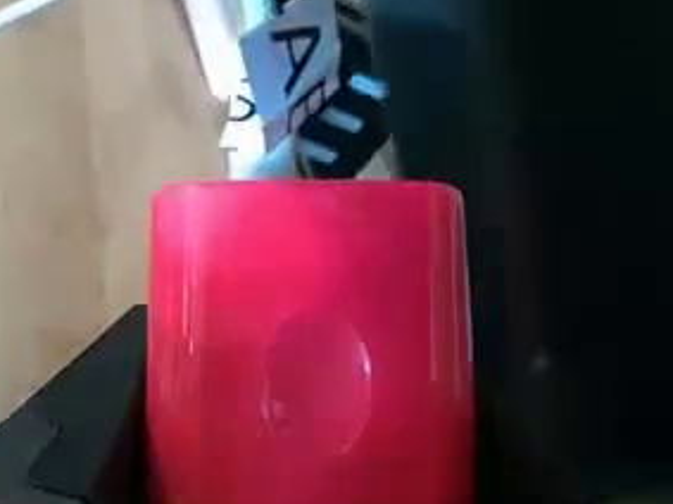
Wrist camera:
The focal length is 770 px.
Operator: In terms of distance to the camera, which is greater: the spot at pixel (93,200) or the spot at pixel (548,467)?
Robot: spot at pixel (93,200)
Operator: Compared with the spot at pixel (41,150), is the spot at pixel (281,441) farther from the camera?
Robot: No.
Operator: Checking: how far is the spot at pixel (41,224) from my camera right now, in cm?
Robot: 31.8
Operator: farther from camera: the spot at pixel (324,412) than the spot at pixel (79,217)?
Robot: No.
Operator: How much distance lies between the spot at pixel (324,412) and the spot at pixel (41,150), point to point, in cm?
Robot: 31.7
